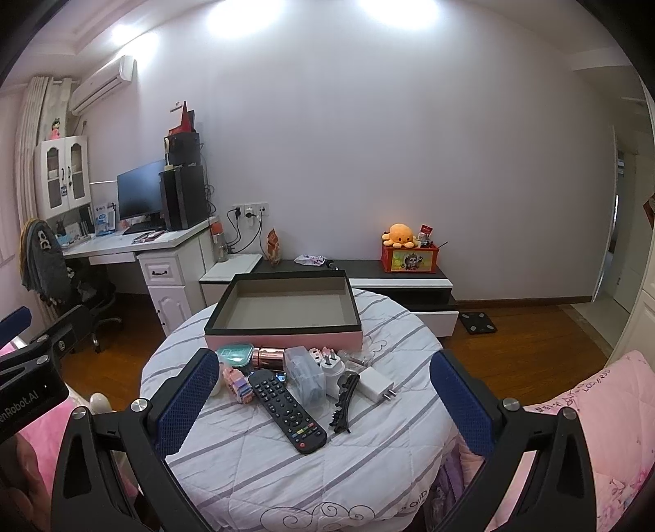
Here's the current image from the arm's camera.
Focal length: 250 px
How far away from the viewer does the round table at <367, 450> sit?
0.263 meters
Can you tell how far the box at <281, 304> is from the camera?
0.593 meters
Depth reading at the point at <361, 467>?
0.241 meters
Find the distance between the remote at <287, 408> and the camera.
0.318 meters
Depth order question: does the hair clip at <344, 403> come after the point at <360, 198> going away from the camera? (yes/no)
no
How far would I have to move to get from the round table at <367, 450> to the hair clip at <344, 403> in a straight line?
0.078 meters
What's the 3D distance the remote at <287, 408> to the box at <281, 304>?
0.304 meters
